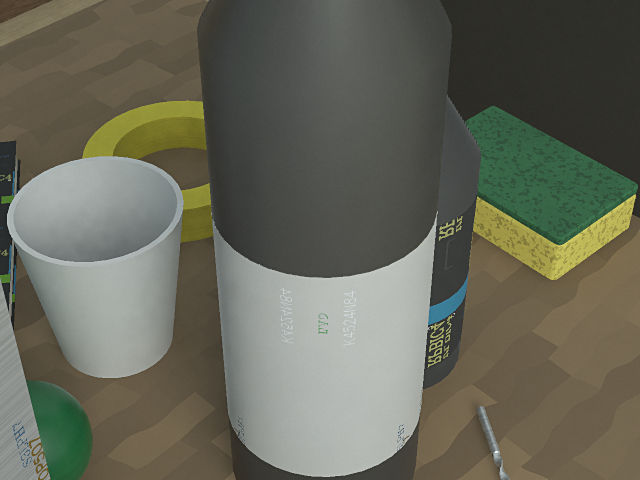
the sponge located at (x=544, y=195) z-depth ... 25.4 inches
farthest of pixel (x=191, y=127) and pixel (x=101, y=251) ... pixel (x=191, y=127)
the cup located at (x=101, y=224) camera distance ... 23.5 inches
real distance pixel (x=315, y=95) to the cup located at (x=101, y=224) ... 10.4 inches
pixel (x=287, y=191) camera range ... 15.3 inches
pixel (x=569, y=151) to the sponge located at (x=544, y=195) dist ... 1.8 inches
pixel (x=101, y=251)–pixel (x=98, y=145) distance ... 4.4 inches
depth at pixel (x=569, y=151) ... 26.6 inches
